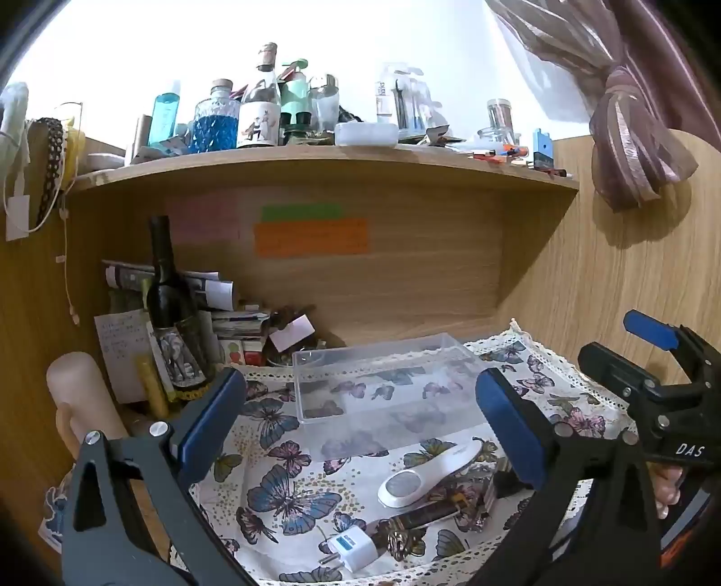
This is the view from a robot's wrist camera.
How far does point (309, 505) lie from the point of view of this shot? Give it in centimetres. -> 21.6 centimeters
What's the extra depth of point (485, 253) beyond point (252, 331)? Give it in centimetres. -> 18.8 centimeters
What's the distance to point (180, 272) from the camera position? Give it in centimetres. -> 32.4 centimeters
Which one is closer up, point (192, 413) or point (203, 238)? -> Point (192, 413)
